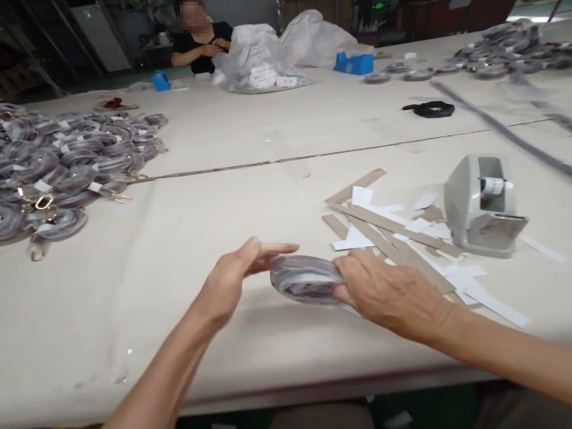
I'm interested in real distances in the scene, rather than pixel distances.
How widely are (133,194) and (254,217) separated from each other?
13.03 inches

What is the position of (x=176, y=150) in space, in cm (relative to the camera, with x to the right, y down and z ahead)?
(-33.5, -26.0, 80.2)

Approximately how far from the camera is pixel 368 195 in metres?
0.583

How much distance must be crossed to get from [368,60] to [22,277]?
1.514 meters

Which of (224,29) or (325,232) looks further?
(224,29)

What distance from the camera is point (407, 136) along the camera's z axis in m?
0.756

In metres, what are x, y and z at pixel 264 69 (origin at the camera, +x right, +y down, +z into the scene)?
(-0.089, -0.807, 1.090)

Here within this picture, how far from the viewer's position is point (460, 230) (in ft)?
1.566

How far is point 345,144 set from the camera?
29.73 inches

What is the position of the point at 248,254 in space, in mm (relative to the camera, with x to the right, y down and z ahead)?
(-40, 54, 295)

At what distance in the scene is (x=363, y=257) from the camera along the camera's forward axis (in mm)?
316

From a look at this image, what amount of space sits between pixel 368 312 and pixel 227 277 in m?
0.143

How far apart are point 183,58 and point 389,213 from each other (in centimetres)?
174.7

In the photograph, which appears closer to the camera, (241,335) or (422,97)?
(241,335)

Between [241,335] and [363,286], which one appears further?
[241,335]

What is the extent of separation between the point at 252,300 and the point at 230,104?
1018 millimetres

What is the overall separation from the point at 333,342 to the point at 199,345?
17.4 centimetres

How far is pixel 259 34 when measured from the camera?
1.056m

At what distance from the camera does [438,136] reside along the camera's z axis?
74.9 cm

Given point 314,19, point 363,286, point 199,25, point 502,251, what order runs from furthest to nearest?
point 199,25, point 314,19, point 502,251, point 363,286

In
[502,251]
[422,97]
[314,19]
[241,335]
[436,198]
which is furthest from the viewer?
[314,19]

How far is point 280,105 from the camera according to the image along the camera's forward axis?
39.78 inches

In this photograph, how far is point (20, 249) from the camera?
0.526 m
